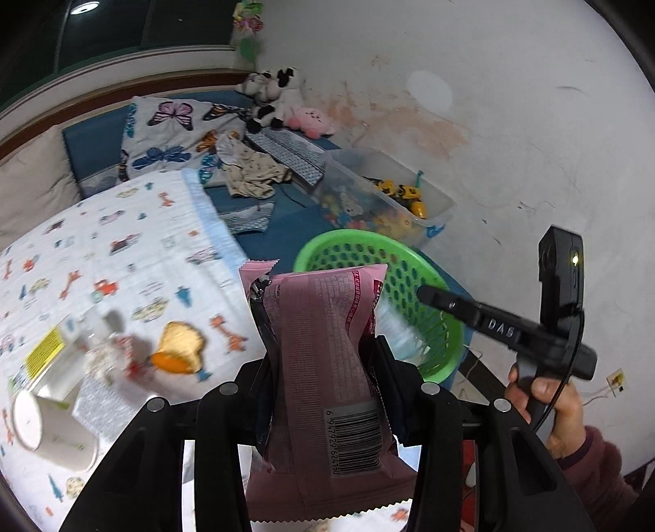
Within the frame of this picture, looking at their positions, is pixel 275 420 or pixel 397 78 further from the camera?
pixel 397 78

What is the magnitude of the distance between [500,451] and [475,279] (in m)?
0.985

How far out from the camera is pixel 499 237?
74.2 centimetres

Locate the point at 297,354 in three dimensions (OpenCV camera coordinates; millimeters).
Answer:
(-12, 30, 95)

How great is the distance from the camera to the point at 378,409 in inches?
3.27

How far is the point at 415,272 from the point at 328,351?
1.235 ft

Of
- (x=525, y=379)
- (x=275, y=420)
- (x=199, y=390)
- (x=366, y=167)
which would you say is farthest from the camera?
(x=366, y=167)

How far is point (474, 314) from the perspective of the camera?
158mm

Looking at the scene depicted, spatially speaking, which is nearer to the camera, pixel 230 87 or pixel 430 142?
pixel 430 142

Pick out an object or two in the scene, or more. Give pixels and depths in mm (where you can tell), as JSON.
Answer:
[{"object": "clear bottle", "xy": [94, 323]}, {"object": "orange-yellow crumpled wrapper", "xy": [180, 348], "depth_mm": 207}]

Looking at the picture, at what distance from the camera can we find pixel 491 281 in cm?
82.1

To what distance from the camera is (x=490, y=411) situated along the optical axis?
61 millimetres

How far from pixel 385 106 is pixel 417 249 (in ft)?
1.963

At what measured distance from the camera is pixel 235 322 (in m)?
0.262

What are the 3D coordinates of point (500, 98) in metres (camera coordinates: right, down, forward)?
(0.566, -0.587, 0.513)

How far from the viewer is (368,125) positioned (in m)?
0.923

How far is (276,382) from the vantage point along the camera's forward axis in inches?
3.61

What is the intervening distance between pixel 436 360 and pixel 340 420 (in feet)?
0.983
